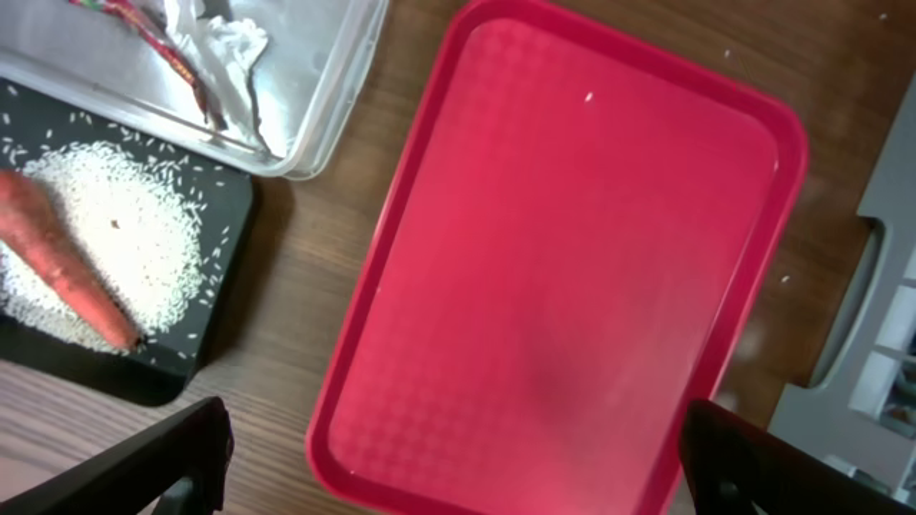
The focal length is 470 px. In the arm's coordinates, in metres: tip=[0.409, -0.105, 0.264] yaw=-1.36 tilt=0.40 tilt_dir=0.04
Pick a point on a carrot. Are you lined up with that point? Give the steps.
Carrot: at (33, 235)
Spot straight below the gripper: (432, 280)
Offset right in the picture ≈ -0.272 m
Offset up in the picture ≈ 0.035 m
Picture right, in the arm's axes = (cos(yaw), sin(yaw)) = (cos(-1.36), sin(-1.36)) = (0.209, -0.978)
Picture up, in the arm's axes = (-sin(yaw), cos(yaw)) = (0.978, 0.209)
Move = offset right * picture right + offset up * picture up = -0.272 * (0.209, -0.978) + 0.035 * (0.978, 0.209) = (-0.023, 0.273) m
New position = tip + move = (0.409, -0.105) + (-0.023, 0.273) = (0.386, 0.168) m
Length of the move = sqrt((-0.023)^2 + 0.273^2) = 0.274 m
Lined up (within 0.02 m)? 0.274 >= 0.02, so no
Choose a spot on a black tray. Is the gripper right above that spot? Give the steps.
Black tray: at (145, 378)
Spot straight below the gripper: (432, 280)
Offset right in the picture ≈ -0.214 m
Offset up in the picture ≈ -0.073 m
Picture right, in the arm's axes = (cos(yaw), sin(yaw)) = (cos(-1.36), sin(-1.36)) = (0.209, -0.978)
Picture up, in the arm's axes = (-sin(yaw), cos(yaw)) = (0.978, 0.209)
Move = offset right * picture right + offset up * picture up = -0.214 * (0.209, -0.978) + (-0.073) * (0.978, 0.209) = (-0.116, 0.194) m
New position = tip + move = (0.409, -0.105) + (-0.116, 0.194) = (0.293, 0.089) m
Length of the move = sqrt((-0.116)^2 + 0.194^2) = 0.226 m
Lined up (within 0.02 m)? 0.226 >= 0.02, so no
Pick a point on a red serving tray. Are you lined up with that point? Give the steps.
Red serving tray: at (598, 176)
Spot straight below the gripper: (432, 280)
Offset right in the picture ≈ 0.131 m
Offset up in the picture ≈ 0.082 m
Picture right, in the arm's axes = (cos(yaw), sin(yaw)) = (cos(-1.36), sin(-1.36)) = (0.209, -0.978)
Picture up, in the arm's axes = (-sin(yaw), cos(yaw)) = (0.978, 0.209)
Move = offset right * picture right + offset up * picture up = 0.131 * (0.209, -0.978) + 0.082 * (0.978, 0.209) = (0.108, -0.111) m
New position = tip + move = (0.409, -0.105) + (0.108, -0.111) = (0.517, -0.216) m
Length of the move = sqrt(0.108^2 + (-0.111)^2) = 0.155 m
Lined up (within 0.02 m)? 0.155 >= 0.02, so no
